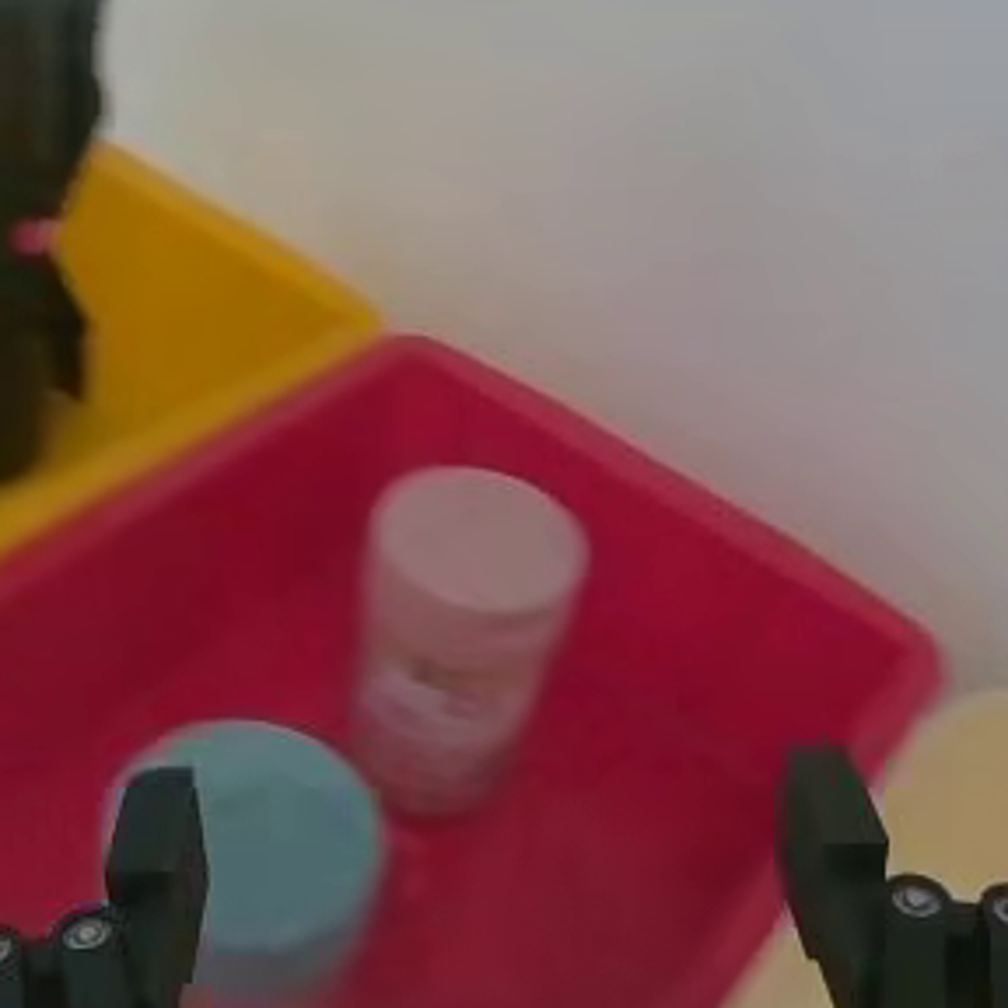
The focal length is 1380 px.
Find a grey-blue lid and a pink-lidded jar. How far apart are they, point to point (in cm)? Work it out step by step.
Grey-blue lid: pixel (292, 824), depth ≈ 24.4 cm
Pink-lidded jar: pixel (474, 551), depth ≈ 31.1 cm
Gap in the image plane ≈ 5.7 cm
Depth gap = 31.1 - 24.4 = 6.7 cm
Distance = √(gap in the image plane² + depth gap²) = √(5.7² + 6.7²) = 8.8 cm
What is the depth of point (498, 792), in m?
0.361
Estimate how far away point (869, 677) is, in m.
0.344
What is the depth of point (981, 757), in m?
0.329
